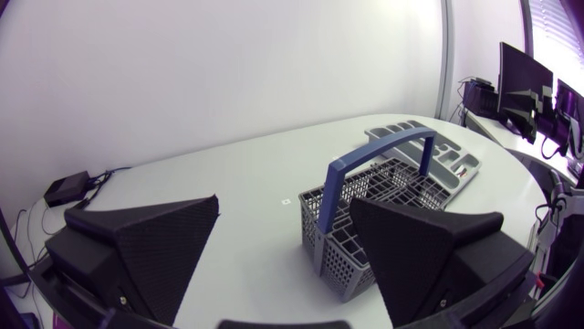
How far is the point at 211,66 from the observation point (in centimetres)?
62.0

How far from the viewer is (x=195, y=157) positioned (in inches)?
26.33

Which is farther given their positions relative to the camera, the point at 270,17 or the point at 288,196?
the point at 270,17

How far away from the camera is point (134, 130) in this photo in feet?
1.952

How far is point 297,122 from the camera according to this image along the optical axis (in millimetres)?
838

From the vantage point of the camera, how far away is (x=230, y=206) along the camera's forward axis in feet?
1.473

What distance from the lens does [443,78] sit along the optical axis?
798 mm

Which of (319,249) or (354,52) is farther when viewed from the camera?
(354,52)

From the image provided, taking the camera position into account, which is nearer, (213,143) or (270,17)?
(270,17)

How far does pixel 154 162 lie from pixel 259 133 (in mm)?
421

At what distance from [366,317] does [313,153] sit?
1.618ft

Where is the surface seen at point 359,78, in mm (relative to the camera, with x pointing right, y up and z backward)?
(344, 323, -860)

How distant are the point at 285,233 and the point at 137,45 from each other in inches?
27.50

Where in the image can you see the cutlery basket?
(339,254)

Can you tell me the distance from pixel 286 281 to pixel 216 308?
0.121m

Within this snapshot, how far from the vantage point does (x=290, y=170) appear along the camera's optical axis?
569mm

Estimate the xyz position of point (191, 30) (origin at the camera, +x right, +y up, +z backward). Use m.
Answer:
(-0.298, 0.382, -0.541)

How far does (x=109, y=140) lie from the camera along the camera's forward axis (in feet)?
1.840
